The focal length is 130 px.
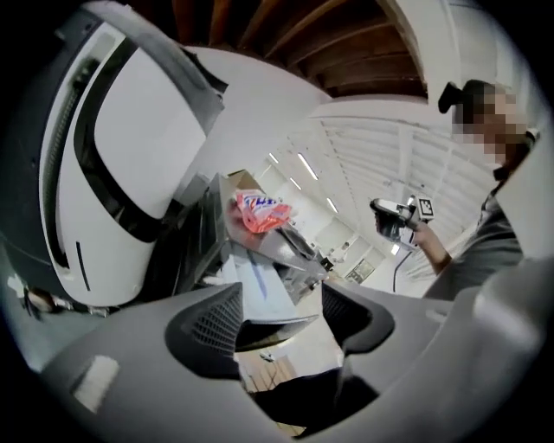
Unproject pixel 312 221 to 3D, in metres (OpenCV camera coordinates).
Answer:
(1.700, 0.080, 6.454)

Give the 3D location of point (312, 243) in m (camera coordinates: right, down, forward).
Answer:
(1.702, 1.189, 6.244)

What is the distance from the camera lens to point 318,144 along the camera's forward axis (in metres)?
2.752

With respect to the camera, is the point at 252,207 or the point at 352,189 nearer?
the point at 252,207

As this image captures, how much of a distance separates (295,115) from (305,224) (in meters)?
5.525

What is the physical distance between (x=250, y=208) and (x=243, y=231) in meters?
0.106

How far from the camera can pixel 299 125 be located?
268.6 cm

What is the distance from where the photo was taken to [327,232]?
19.963ft

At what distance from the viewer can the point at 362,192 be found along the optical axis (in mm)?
3029

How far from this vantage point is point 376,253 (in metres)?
4.551

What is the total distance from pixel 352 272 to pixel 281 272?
19.363ft

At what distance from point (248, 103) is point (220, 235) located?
1.503m

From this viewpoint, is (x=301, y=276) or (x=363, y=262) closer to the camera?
(x=301, y=276)

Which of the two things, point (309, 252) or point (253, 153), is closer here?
point (309, 252)

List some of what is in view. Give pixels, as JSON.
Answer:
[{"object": "drawer", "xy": [259, 291]}]

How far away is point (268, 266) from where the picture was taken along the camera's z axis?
31.4cm

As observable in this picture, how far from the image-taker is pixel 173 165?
0.258m

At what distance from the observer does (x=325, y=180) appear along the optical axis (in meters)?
4.151
